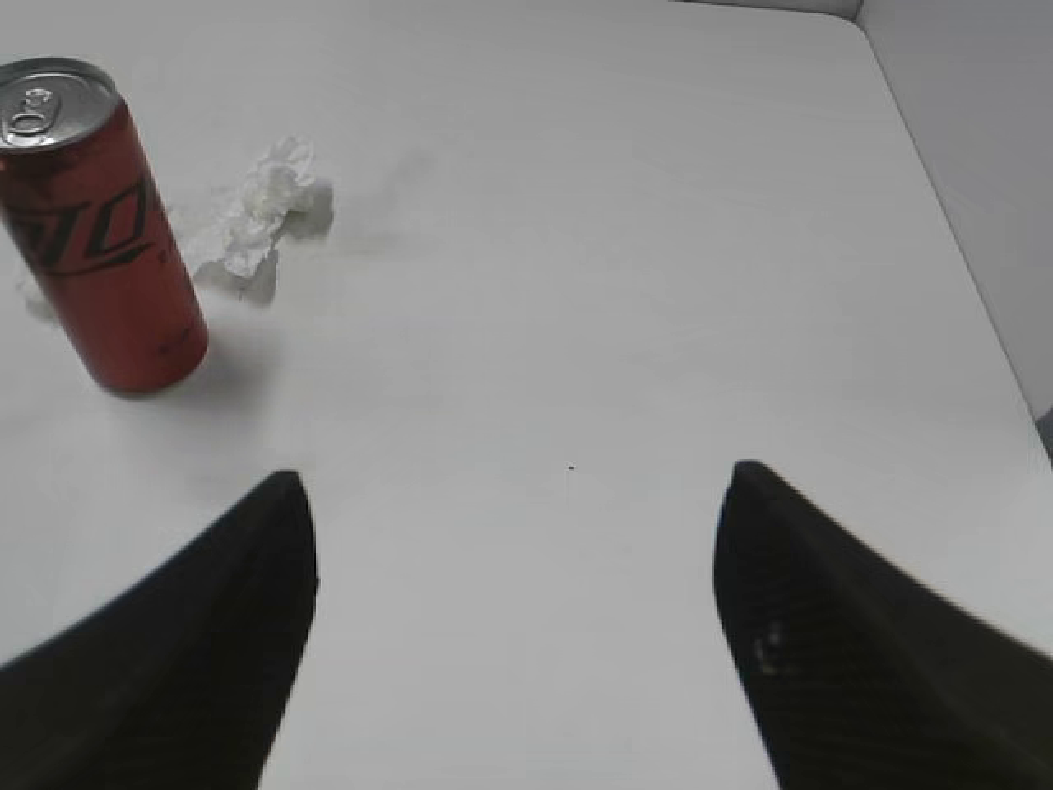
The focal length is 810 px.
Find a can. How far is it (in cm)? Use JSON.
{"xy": [101, 229], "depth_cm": 29.5}
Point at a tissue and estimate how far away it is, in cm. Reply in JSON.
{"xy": [255, 214], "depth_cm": 43.0}
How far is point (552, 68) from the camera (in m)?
0.56
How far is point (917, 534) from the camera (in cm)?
35.9
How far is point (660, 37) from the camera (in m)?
0.60
